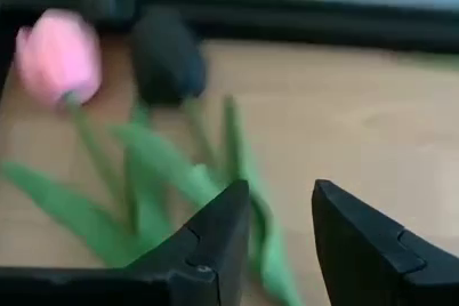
Prompt: Width across the pink-headed tulip at (61,56), please. In m, please.
Response: 0.042 m

Prompt: Where in the image can you see the dark-headed tulip?
Response: (166,59)

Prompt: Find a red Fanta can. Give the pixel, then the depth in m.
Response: no red Fanta can in view

